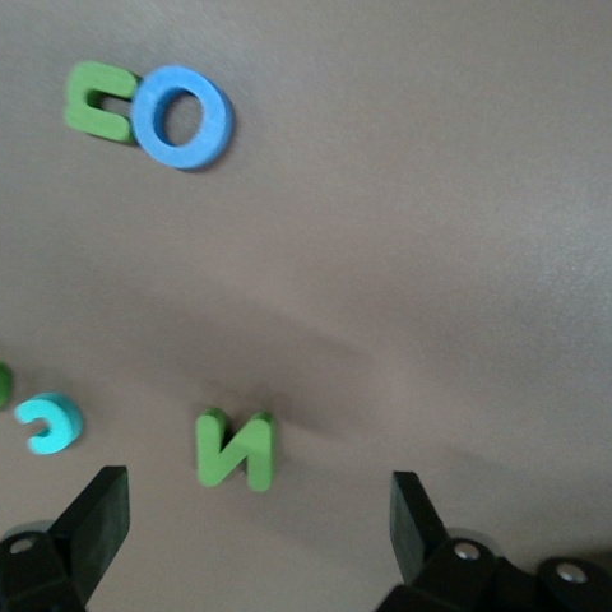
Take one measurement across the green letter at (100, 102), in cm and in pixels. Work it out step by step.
Real size ≈ 2.4 cm
Opposite edges: (97, 136), (104, 64)
Apparent size = √((104 - 97)² + (136 - 64)²) = 72 px
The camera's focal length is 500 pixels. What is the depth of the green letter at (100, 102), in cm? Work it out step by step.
Distance from the camera = focal length × real size / apparent size = 500 × 2.4 / 72 = 16.7 cm
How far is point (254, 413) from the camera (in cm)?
19.6
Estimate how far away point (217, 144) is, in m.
0.166
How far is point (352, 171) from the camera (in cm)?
16.9
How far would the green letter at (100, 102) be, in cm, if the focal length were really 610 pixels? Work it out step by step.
Distance from the camera = focal length × real size / apparent size = 610 × 2.4 / 72 = 20.3 cm
